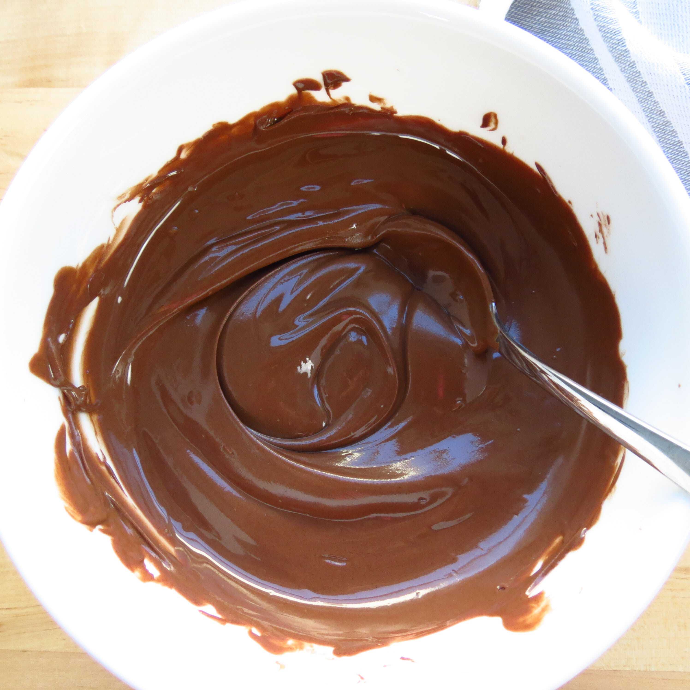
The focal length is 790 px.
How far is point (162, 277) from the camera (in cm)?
21.4
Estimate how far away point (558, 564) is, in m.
0.206
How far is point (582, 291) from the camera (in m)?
0.208
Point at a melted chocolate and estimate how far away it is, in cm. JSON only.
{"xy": [337, 379], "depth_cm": 22.5}
